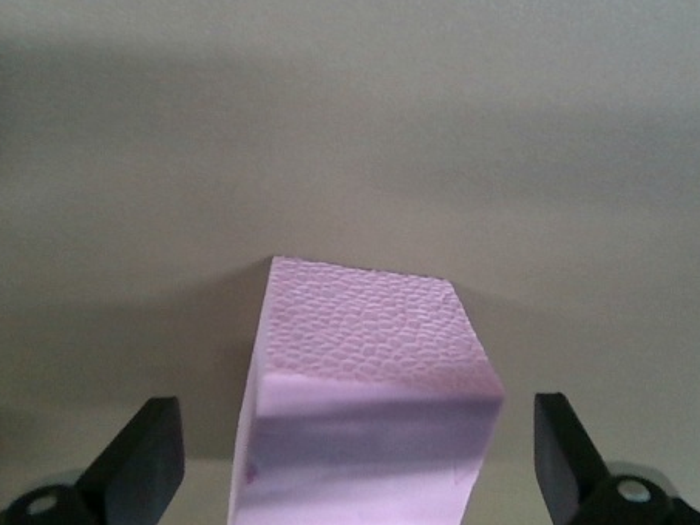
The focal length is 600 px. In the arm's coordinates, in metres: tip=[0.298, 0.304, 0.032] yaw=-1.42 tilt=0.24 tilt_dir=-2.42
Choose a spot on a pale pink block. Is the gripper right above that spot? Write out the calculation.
Pale pink block: pixel (365, 414)
Spot straight below the gripper: (360, 402)
Offset right in the image ≈ 0.000 m
Offset up in the image ≈ 0.018 m
Image right, in the arm's axes = (cos(yaw), sin(yaw)) = (cos(-1.42), sin(-1.42)) = (0.150, -0.989)
Image up, in the arm's axes = (-sin(yaw), cos(yaw)) = (0.989, 0.150)
Move = offset right × image right + offset up × image up = 0.000 × (0.150, -0.989) + 0.018 × (0.989, 0.150) = (0.018, 0.003) m
Goal = tip + move = (0.298, 0.304) + (0.018, 0.003) = (0.316, 0.307) m
Distance to move = √(0.018² + 0.003²) = 0.018 m
Lined up (within 0.02 m)? 0.018 < 0.02, so yes
